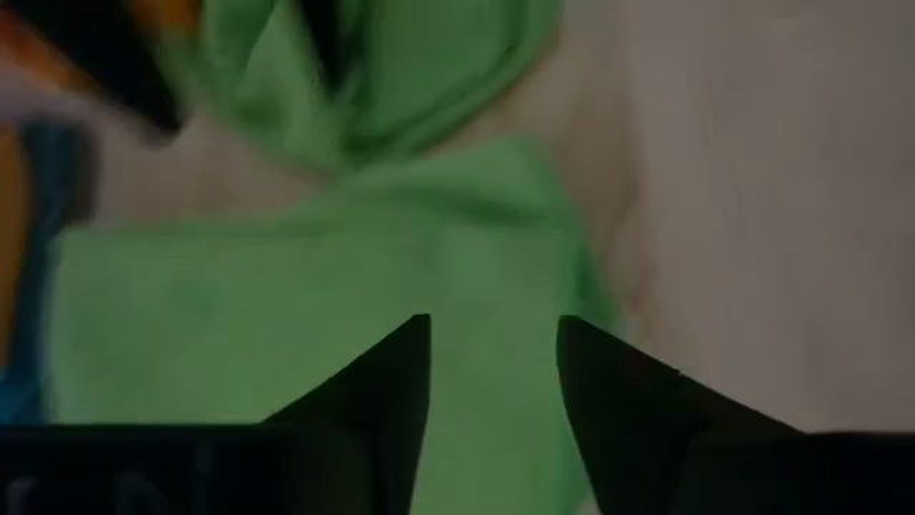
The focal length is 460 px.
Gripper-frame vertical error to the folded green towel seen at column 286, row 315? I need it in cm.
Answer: 2.5 centimetres down
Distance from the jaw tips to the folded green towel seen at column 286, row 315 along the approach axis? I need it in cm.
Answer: 6.4 centimetres
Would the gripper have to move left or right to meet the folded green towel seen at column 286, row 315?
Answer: Left
